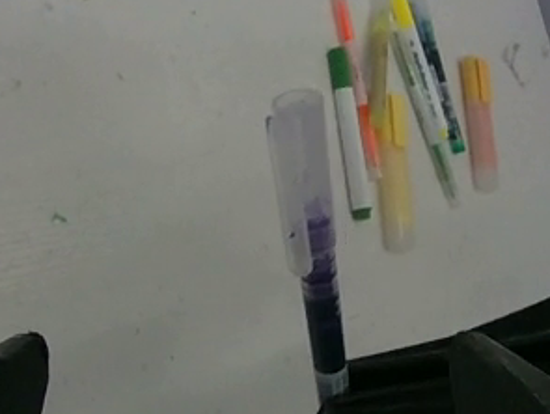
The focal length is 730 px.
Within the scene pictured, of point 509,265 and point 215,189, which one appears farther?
point 509,265

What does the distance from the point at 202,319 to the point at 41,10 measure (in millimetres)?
182

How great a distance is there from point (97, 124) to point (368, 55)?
239mm

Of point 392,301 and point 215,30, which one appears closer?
point 215,30

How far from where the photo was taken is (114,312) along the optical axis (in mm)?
366

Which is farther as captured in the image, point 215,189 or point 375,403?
point 215,189

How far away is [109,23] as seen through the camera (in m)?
0.402

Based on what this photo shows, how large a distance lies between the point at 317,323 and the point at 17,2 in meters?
0.262

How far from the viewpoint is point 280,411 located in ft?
1.374

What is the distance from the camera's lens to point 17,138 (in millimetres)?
353

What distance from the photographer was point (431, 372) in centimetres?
20.2

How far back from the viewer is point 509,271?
2.002 ft

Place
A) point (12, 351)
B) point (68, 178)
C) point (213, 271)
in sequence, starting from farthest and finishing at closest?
point (213, 271) > point (68, 178) > point (12, 351)

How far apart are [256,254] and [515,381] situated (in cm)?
32.8

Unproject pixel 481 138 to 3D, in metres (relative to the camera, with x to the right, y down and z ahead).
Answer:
(0.175, -0.057, 0.611)

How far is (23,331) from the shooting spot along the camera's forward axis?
33.4cm

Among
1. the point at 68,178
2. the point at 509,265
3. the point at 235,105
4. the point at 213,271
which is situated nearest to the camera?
the point at 68,178

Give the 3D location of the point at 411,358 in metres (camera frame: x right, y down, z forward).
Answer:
(0.039, 0.043, 0.206)

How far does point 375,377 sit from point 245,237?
228mm

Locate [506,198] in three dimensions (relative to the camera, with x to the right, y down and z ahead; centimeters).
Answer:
(20.2, -0.7, 63.0)

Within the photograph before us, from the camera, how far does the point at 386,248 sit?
510 millimetres

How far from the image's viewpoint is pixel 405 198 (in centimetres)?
53.0

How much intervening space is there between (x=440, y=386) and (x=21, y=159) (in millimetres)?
239
